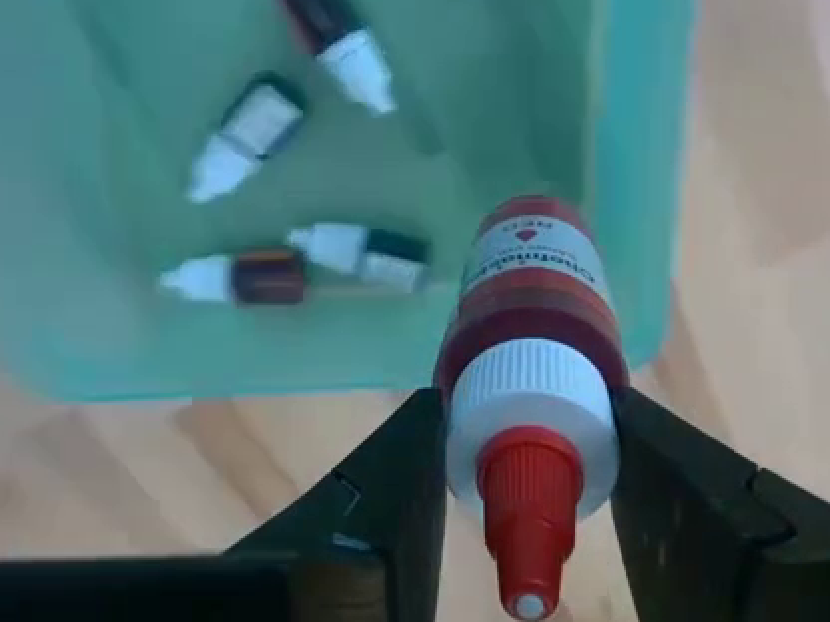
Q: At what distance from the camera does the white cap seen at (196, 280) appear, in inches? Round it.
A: The camera is 9 in from the white cap seen at (196, 280).
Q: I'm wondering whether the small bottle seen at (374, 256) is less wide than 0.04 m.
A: Yes
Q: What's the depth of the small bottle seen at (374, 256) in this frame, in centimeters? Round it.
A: Maybe 22 cm.
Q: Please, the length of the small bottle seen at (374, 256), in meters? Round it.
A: Estimated 0.05 m.
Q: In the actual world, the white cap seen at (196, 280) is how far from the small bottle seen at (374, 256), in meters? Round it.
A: I get 0.06 m.
